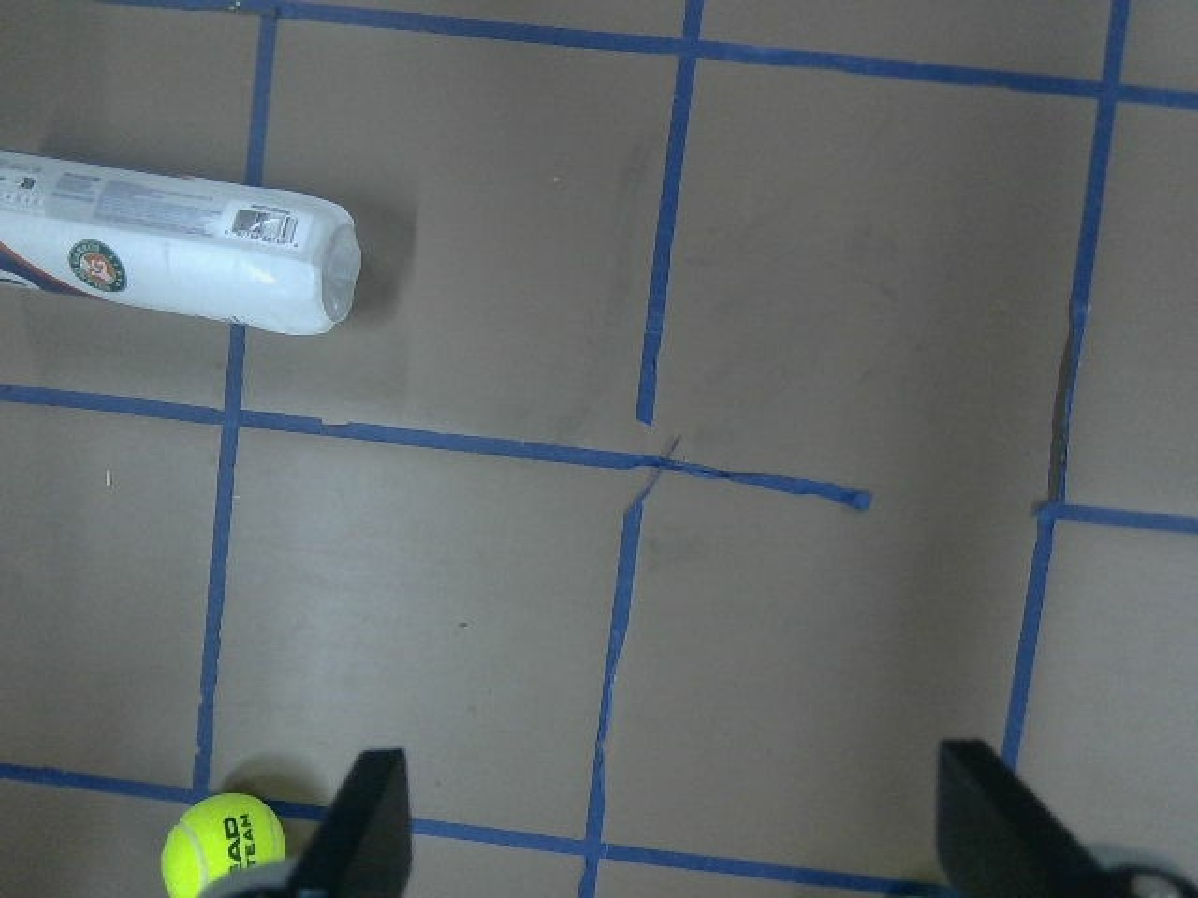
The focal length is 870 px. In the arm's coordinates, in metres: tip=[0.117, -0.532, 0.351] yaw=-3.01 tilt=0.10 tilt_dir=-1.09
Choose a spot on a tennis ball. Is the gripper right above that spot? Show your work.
Tennis ball: at (227, 833)
Spot straight below the gripper: (650, 542)
Offset right in the picture ≈ -0.240 m
Offset up in the picture ≈ -0.155 m
Picture right, in the arm's axes = (cos(yaw), sin(yaw)) = (cos(-3.01), sin(-3.01)) = (-0.991, -0.131)
Picture up, in the arm's axes = (-sin(yaw), cos(yaw)) = (0.131, -0.991)
Move = offset right · picture right + offset up · picture up = -0.240 · (-0.991, -0.131) + (-0.155) · (0.131, -0.991) = (0.218, 0.185) m
Target = tip + move = (0.117, -0.532) + (0.218, 0.185) = (0.335, -0.347) m
Length of the move = √(0.218² + 0.185²) = 0.286 m
Lined up (within 0.02 m)? 0.286 ≥ 0.02, so no
